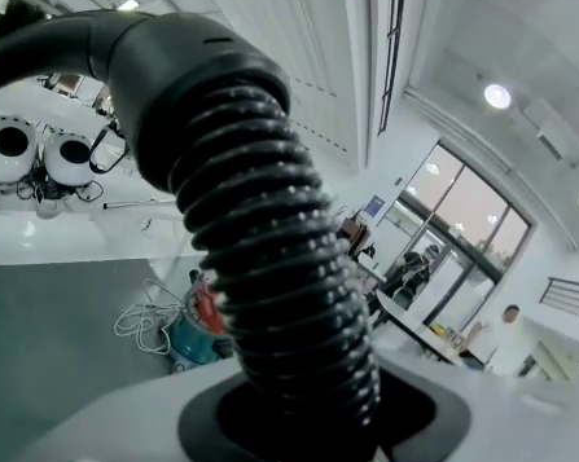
which farther the point at (150, 316) vs the point at (397, 95):
the point at (397, 95)
the point at (397, 95) distance from the point at (347, 171):
2.23 meters
foreground pick, the point at (371, 225) vs the point at (362, 80):
the point at (362, 80)
the point at (424, 171) distance to camera:
4.06 meters
distance from the point at (362, 80) to the point at (150, 316):
2.83 meters
